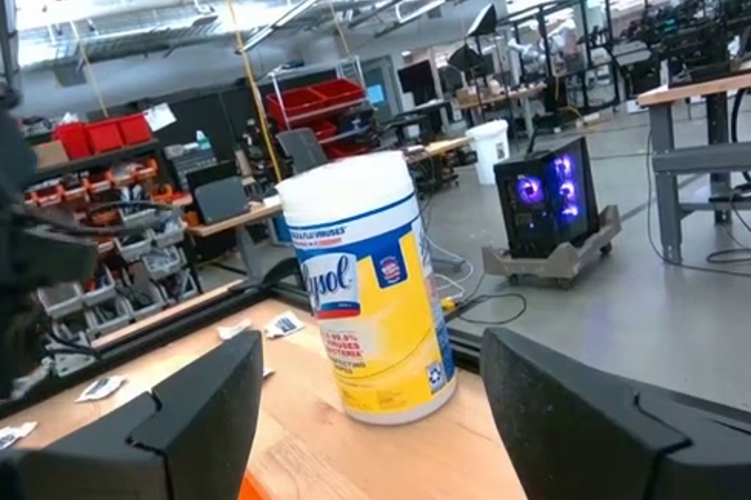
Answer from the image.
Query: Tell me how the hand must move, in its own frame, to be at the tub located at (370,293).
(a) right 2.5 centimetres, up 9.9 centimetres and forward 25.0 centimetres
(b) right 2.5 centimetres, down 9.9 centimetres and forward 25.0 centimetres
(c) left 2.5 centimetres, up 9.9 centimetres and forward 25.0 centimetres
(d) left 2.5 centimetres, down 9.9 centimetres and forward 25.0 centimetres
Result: b
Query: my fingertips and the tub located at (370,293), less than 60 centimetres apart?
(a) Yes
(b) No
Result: a
